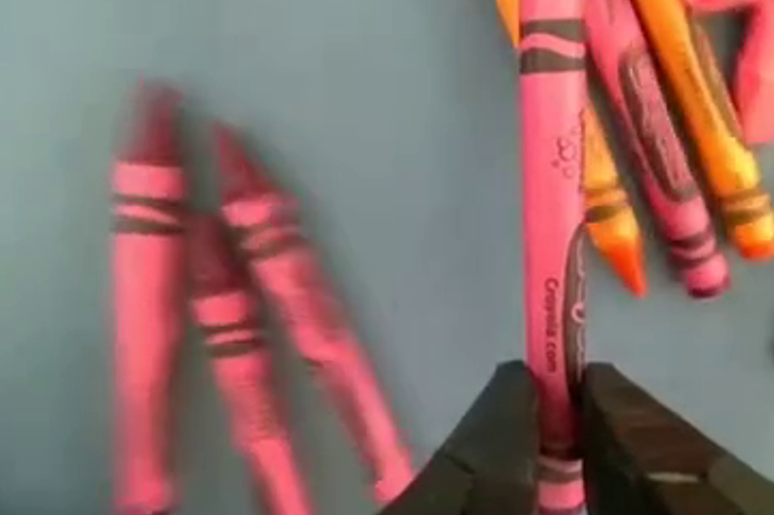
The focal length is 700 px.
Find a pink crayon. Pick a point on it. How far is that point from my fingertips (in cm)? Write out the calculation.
Where the fingertips would meet: at (558, 400), depth ≈ 10.9 cm
Pink crayon: at (260, 209), depth ≈ 11.7 cm
Ahead = object depth - fingertip depth = 11.7 - 10.9 = 0.8 cm
Right of the fingertips ≈ -4.9 cm
Down from the fingertips ≈ -3.1 cm
Total distance = √(ahead² + right² + down²) = √(0.8² + (-4.9)² + (-3.1)²) = 5.9 cm
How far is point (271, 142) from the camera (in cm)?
11.9
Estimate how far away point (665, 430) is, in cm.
7.8
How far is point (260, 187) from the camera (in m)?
0.118
